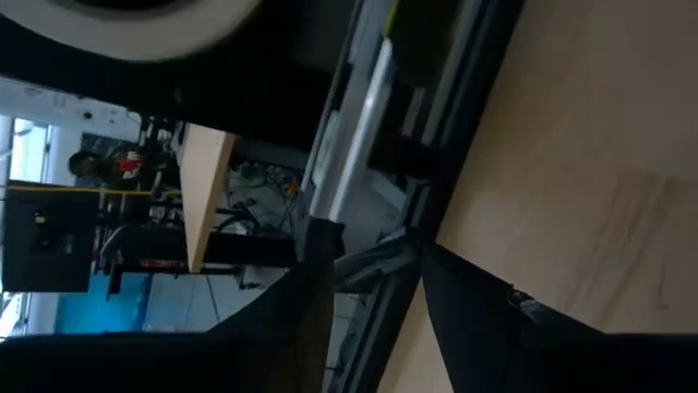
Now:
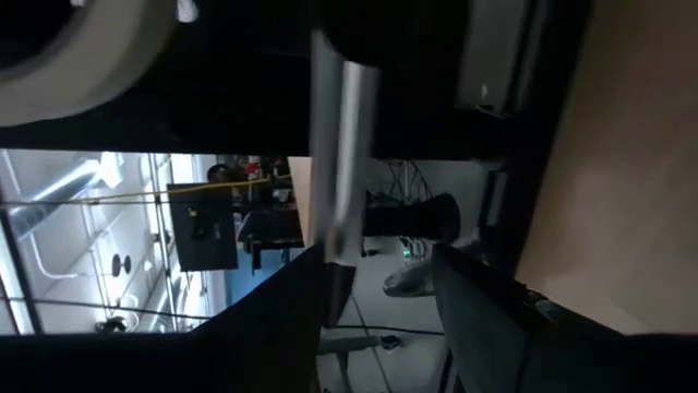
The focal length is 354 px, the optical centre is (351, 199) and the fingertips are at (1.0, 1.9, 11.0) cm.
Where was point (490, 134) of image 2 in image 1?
[422, 158]
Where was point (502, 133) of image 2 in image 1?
[430, 159]
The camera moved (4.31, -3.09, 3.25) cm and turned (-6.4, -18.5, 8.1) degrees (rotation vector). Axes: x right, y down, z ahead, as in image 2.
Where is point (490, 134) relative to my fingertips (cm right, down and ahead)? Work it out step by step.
Same point in image 1: (422, 158)
Lens distortion: small
With the camera's turn undone = (422, 158) rotated by (6.4, 18.5, -8.1) degrees = (546, 89)
Parallax in x = 546 − 490 = 56 px
Pixels from centre = 546 − 351 = 195 px
Depth = (focal length × move right − pixels from centre × move ahead) / parallax = (354 × 4.31 − 195 × 3.25) / 56 = (1525.74 − 633.75) / 56 = 891.99 / 56 = 15.9 cm
Right of the camera = (x − centre x) × depth / focal length = (490 − 351) × 15.9 / 354 = 6.2 cm
Down from the camera = (y − centre y) × depth / focal length = (134 − 199) × 15.9 / 354 = -2.9 cm
Offset = (right, down, depth) − fingertips = (6.2, -2.9, 15.9) − (1.0, 1.9, 11.0) = (5.2, -4.8, 4.9) cm
Between the fingers? no
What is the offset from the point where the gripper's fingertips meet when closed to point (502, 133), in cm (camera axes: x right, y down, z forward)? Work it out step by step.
Same point in image 1: (430, 159)
Lens distortion: small
With the camera's turn undone = (430, 159) rotated by (6.4, 18.5, -8.1) degrees = (557, 88)
Parallax in x = 557 − 502 = 55 px
Pixels from centre = 557 − 351 = 206 px
Depth = (focal length × move right − pixels from centre × move ahead) / parallax = (354 × 4.31 − 206 × 3.25) / 55 = (1525.74 − 669.5) / 55 = 856.24 / 55 = 15.6 cm
Right of the camera = (x − centre x) × depth / focal length = (502 − 351) × 15.6 / 354 = 6.7 cm
Down from the camera = (y − centre y) × depth / focal length = (133 − 199) × 15.6 / 354 = -2.9 cm
Offset = (right, down, depth) − fingertips = (6.7, -2.9, 15.6) − (1.0, 1.9, 11.0) = (5.7, -4.8, 4.6) cm
Between the fingers? no
